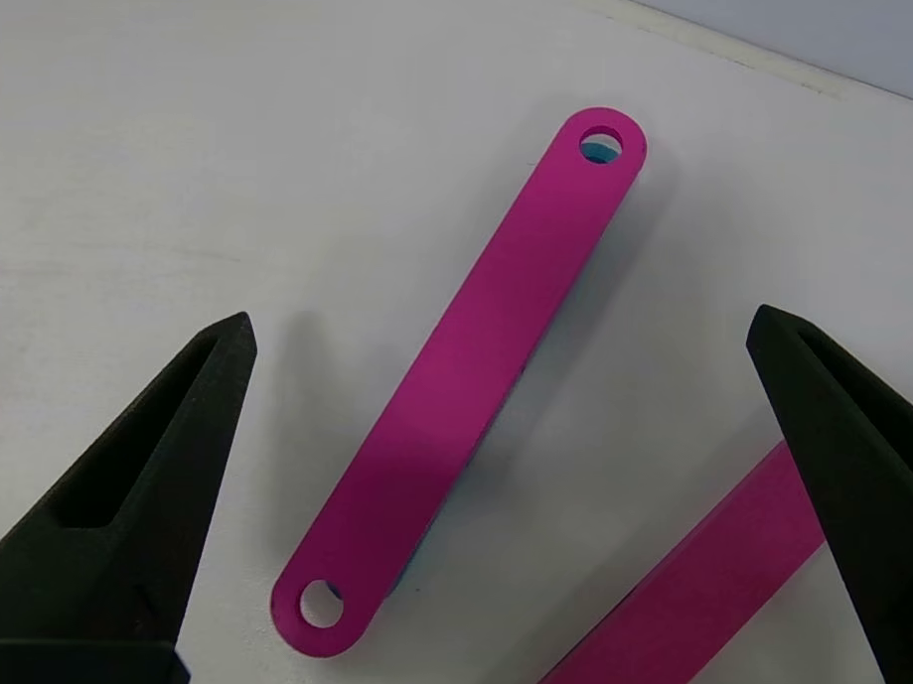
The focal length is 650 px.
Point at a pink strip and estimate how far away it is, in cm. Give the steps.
Pixel: (683, 612)
Endpoints: (654, 569), (727, 642)
Apparent size = √((727 − 654)² + (642 − 569)²) = 103 px
Actual size ≈ 1.9 cm
Distance from the camera = focal length × actual size / apparent size = 650 × 1.9 / 103 = 12.0 cm
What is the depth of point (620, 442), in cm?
14.1
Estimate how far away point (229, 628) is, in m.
0.138
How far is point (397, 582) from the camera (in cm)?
13.5
